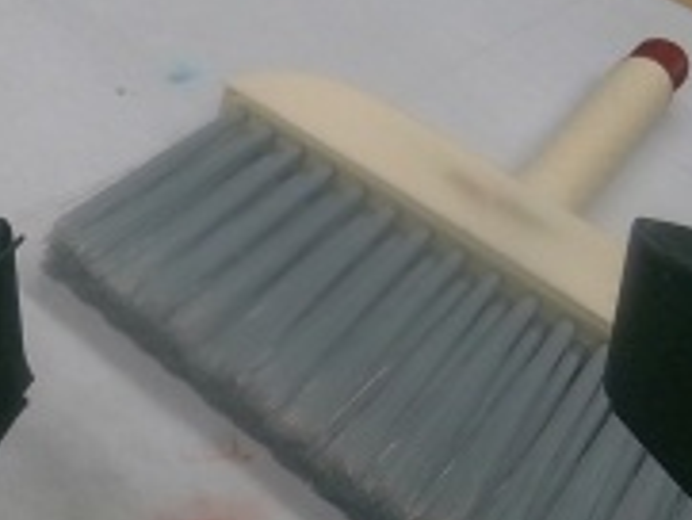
[request] How far away does the brush at <437, 303> sit from the point where this was shot in mm? Reply in plain English.
[reply] Somewhere near 191 mm.
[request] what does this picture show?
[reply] a wide brush with grey bristles and a pale handle lies on a light surface, with dark gripper fingers at the edges.
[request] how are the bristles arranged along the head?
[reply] in rows of separate tufts
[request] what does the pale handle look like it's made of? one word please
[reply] wood
[request] How much distance separates the camera from pixel <9, 445> in mm? Reply in plain English.
[reply] Its depth is about 150 mm.
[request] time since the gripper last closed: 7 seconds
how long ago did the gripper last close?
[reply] the gripper last closed 7 seconds ago.
